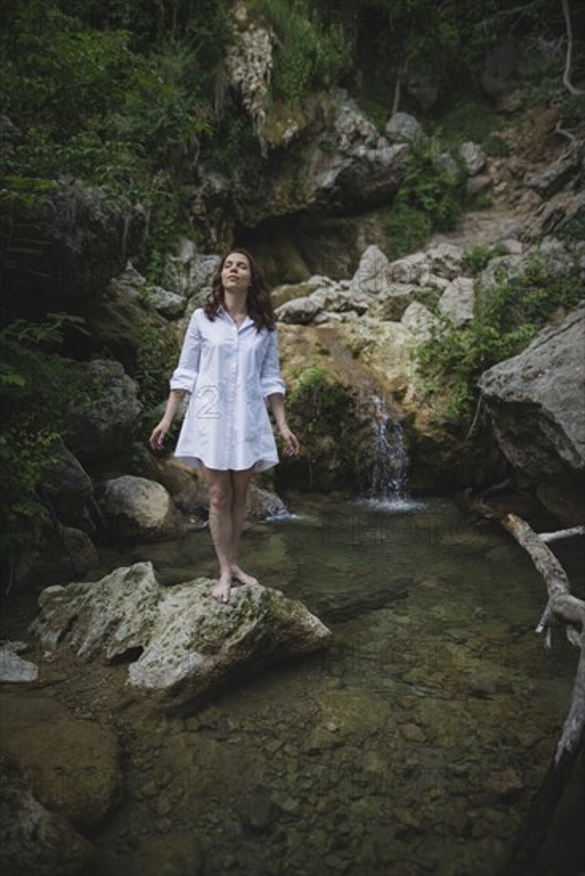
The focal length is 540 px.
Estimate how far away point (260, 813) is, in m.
2.375
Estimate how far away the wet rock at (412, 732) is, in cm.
290.8
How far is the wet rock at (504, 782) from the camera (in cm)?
251.8
